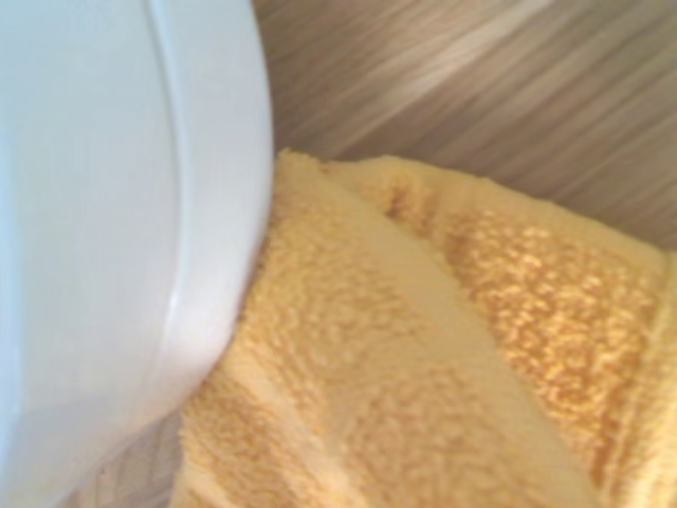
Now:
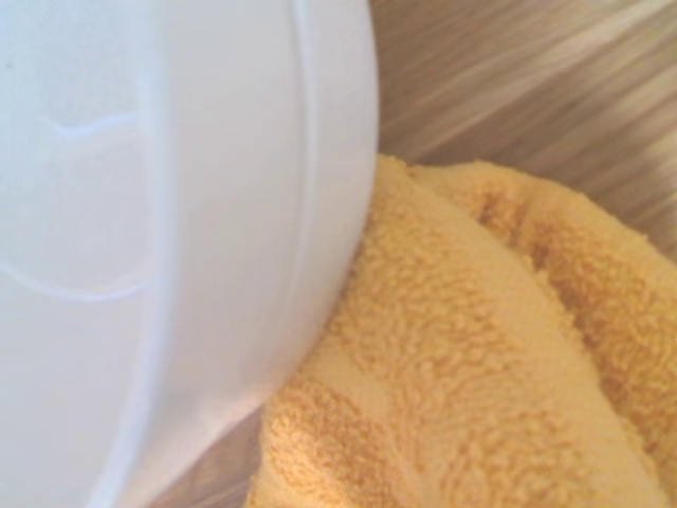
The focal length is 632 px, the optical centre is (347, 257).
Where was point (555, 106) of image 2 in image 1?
[461, 98]
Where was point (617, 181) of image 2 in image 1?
[522, 168]
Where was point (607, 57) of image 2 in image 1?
[505, 50]
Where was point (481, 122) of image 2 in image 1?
[395, 116]
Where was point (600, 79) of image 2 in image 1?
[500, 72]
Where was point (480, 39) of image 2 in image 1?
[388, 37]
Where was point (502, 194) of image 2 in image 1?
[409, 187]
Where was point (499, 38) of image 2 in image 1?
[405, 35]
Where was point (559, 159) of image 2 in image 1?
[468, 149]
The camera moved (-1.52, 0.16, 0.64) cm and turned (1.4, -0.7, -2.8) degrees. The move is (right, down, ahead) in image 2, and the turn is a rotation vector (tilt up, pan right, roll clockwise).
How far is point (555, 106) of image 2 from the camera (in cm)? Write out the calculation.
Same point in image 1: (461, 98)
Lens distortion: small
Corrected for the turn = (461, 98) rotated by (-1.4, 0.7, 2.8) degrees = (476, 120)
Shift in x = 476 - 555 = -79 px
Pixels from centre = 476 - 347 = 129 px
Depth = (focal length × move right - pixels from centre × move ahead) / shift = (632 × (-1.52) - 129 × 0.64) / (-79) = (-960.64 - 82.56) / (-79) = -1043.2 / (-79) = 13.2 cm
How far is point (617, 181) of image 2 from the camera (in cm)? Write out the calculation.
Same point in image 1: (522, 168)
Lens distortion: small
Corrected for the turn = (522, 168) rotated by (-1.4, 0.7, 2.8) degrees = (534, 192)
Shift in x = 534 - 617 = -83 px
Pixels from centre = 534 - 347 = 187 px
Depth = (focal length × move right - pixels from centre × move ahead) / shift = (632 × (-1.52) - 187 × 0.64) / (-83) = (-960.64 - 119.68) / (-83) = -1080.32 / (-83) = 13.0 cm
